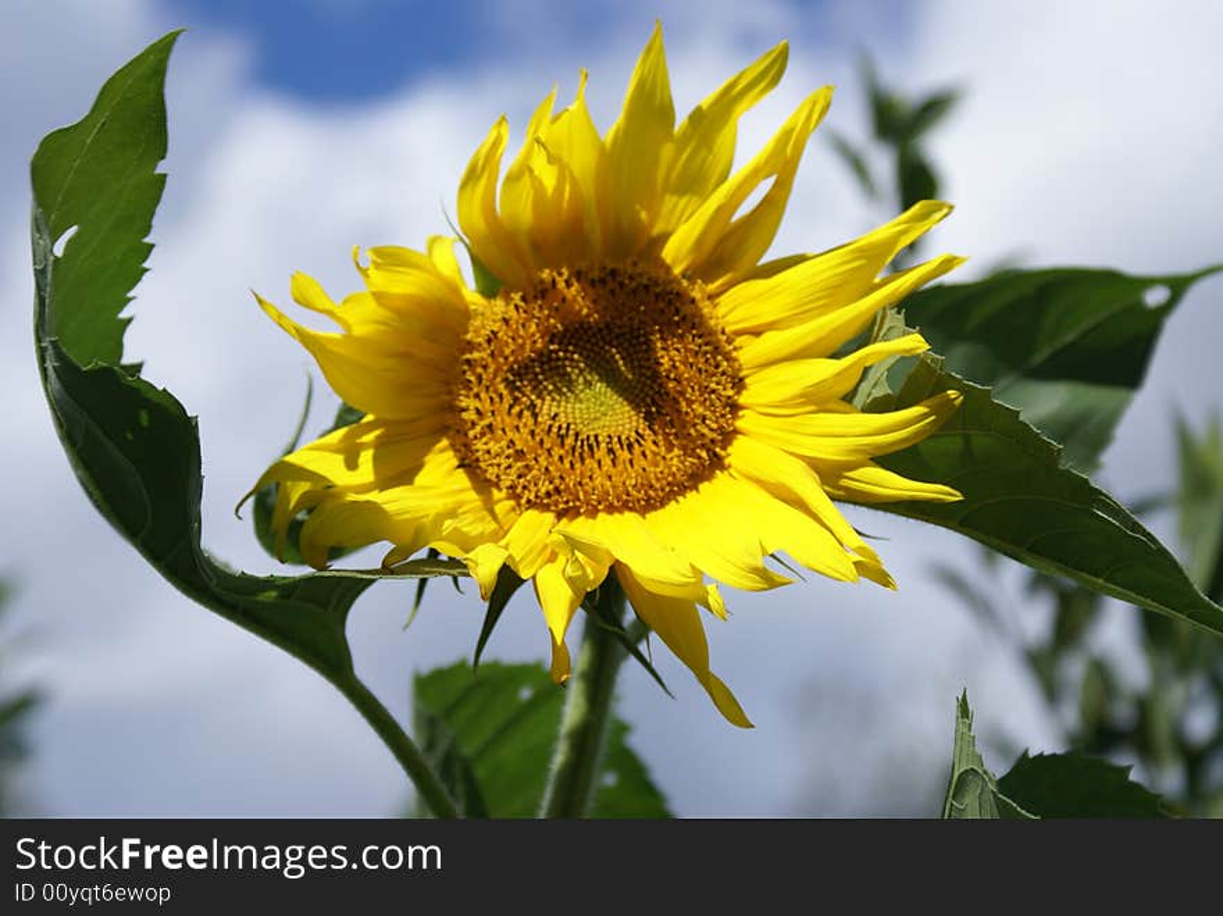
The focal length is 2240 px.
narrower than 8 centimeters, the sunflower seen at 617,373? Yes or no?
No
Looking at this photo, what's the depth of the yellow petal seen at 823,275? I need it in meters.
0.561
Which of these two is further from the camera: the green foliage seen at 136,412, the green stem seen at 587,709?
green stem
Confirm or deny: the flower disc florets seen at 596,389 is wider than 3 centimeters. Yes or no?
Yes
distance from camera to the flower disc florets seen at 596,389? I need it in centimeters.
61.0
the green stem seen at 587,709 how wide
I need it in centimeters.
1.2
